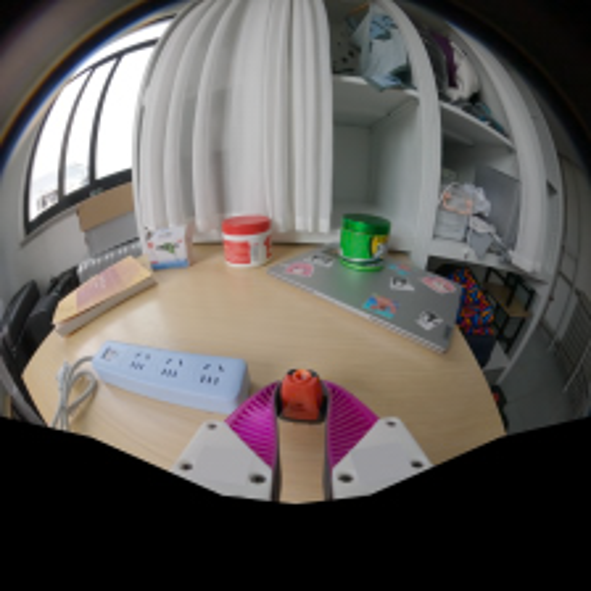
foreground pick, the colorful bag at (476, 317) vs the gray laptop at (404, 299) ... gray laptop
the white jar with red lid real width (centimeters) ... 8.6
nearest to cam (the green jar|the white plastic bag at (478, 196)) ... green jar
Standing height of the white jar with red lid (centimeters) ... 8.9
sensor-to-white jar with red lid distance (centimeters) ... 40.8
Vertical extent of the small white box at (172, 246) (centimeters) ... 8.2
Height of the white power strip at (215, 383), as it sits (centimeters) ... 3.3
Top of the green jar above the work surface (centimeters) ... 10.2
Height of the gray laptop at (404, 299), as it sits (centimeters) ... 1.9
